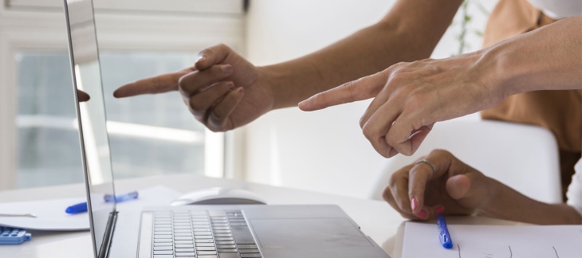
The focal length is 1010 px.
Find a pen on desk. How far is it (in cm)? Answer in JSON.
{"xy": [444, 232], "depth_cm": 110.5}
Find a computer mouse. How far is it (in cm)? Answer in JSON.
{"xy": [218, 197], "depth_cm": 127.7}
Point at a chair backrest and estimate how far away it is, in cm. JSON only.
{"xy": [493, 154], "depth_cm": 157.1}
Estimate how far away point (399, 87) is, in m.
0.991
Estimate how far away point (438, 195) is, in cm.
125.3
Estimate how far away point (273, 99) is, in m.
1.435
